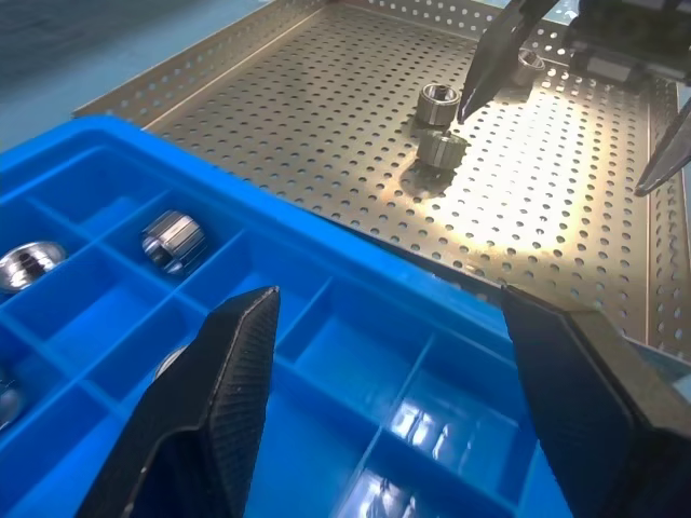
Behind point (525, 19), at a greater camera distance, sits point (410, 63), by 27.3 cm.
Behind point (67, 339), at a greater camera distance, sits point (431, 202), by 10.9 cm.
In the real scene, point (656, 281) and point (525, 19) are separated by 19.3 cm, point to point.
